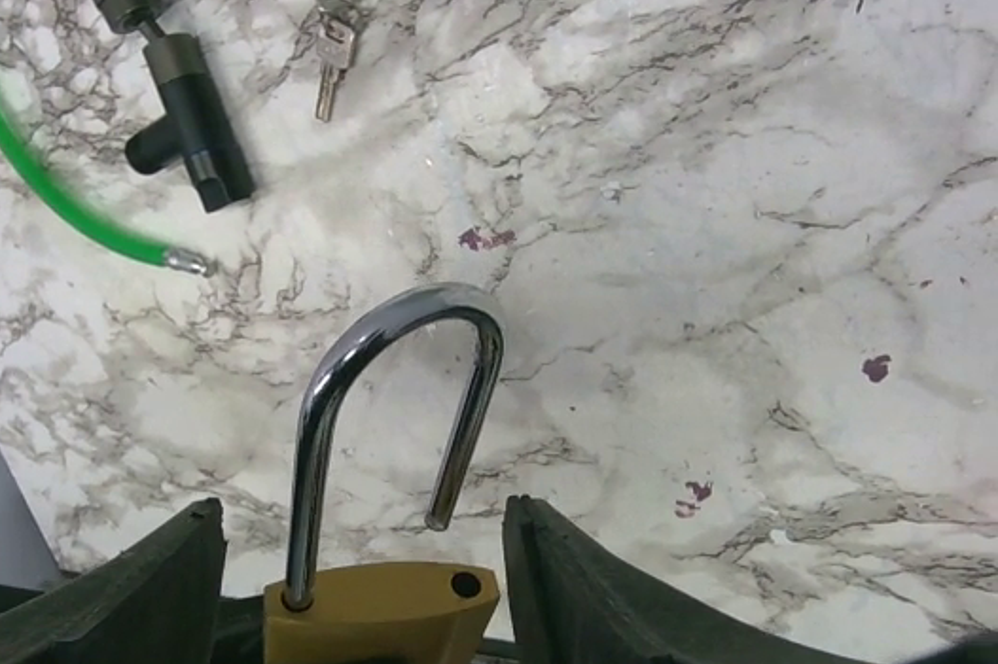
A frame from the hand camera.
Q: If the image were rotated by two quarter turns, would the tiny silver key near (336, 38) sit on the right or left?
(a) left
(b) right
A: (b)
Q: If the tiny silver key near (336, 38) were put where the brass padlock near (423, 613) is and the brass padlock near (423, 613) where the tiny silver key near (336, 38) is, would the brass padlock near (423, 613) be moving toward the camera?
(a) no
(b) yes
A: (a)
